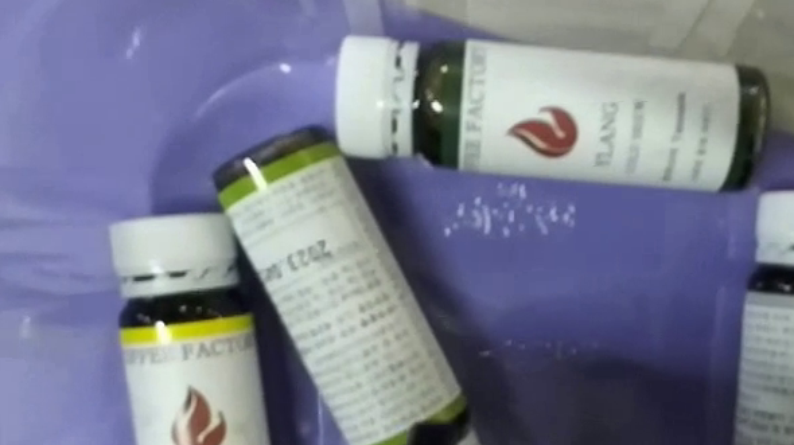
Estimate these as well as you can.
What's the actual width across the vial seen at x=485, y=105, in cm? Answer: 2.4 centimeters
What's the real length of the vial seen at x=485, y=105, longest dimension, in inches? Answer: 3.2 inches
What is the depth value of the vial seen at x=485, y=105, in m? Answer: 0.181 meters
